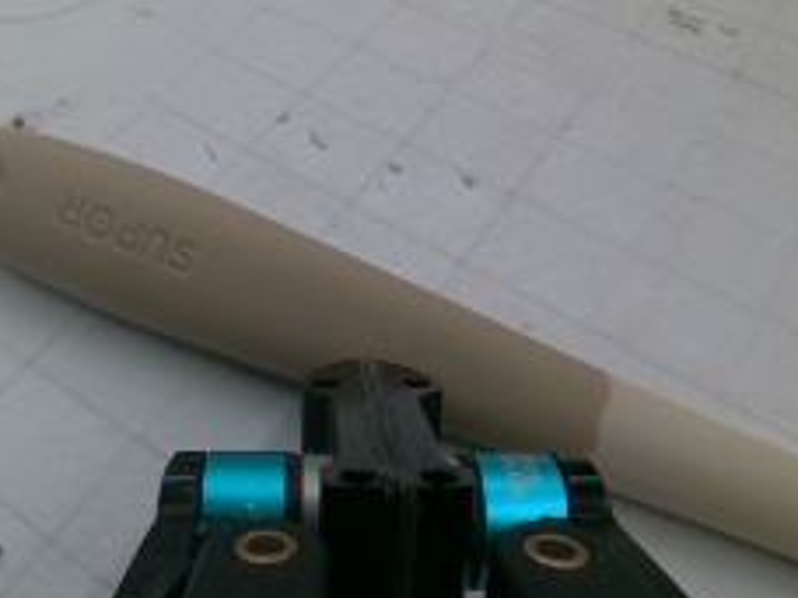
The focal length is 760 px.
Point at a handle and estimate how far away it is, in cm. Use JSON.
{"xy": [113, 232], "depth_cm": 11.6}
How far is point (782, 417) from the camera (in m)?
0.119
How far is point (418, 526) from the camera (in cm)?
7.3
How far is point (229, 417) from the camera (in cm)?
11.9
